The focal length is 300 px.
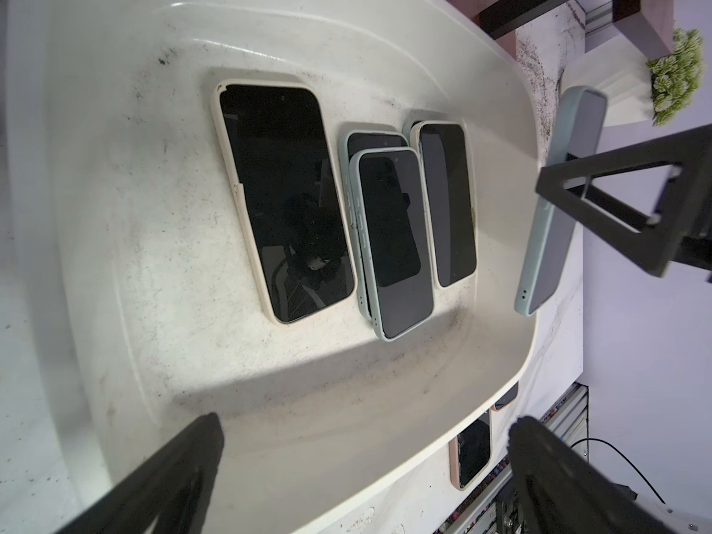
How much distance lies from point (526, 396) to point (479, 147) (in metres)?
0.385

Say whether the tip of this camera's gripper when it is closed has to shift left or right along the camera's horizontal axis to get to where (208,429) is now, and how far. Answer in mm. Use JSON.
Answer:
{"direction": "left", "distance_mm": 47}

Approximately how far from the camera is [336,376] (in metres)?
0.252

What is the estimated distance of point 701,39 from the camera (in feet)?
1.239

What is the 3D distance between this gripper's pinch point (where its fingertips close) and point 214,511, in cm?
10.9

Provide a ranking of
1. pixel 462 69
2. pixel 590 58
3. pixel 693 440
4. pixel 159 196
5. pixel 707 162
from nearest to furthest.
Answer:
pixel 707 162
pixel 159 196
pixel 462 69
pixel 590 58
pixel 693 440

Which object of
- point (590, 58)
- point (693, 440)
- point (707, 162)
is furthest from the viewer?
point (693, 440)

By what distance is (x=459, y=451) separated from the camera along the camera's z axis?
0.353 metres

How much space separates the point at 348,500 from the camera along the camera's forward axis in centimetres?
16.4

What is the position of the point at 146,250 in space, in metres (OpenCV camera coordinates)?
(-0.116, -0.009, 0.173)

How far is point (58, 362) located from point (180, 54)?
6.51 inches

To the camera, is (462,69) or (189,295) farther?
(462,69)

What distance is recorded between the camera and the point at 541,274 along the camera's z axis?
212 millimetres

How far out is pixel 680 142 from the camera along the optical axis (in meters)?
0.133

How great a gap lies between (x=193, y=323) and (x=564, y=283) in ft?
2.091

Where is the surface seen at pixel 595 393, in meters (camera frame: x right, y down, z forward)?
(0.546, 0.268, 0.657)

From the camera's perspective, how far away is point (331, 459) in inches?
7.52

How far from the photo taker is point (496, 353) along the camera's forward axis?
1.009 ft

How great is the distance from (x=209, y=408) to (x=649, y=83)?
2.106 feet

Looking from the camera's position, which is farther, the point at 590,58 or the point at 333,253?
the point at 590,58

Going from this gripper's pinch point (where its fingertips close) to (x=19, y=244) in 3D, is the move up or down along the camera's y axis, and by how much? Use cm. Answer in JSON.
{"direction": "up", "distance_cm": 5.5}

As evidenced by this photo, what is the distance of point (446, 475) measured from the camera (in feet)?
1.160

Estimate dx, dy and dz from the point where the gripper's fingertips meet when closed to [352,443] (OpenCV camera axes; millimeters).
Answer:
(-7, 62, 109)

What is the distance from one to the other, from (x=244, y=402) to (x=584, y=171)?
256 mm

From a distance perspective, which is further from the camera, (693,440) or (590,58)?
(693,440)

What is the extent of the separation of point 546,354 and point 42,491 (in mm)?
624

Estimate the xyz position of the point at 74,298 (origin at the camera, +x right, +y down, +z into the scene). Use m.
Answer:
(-0.089, 0.009, 0.100)
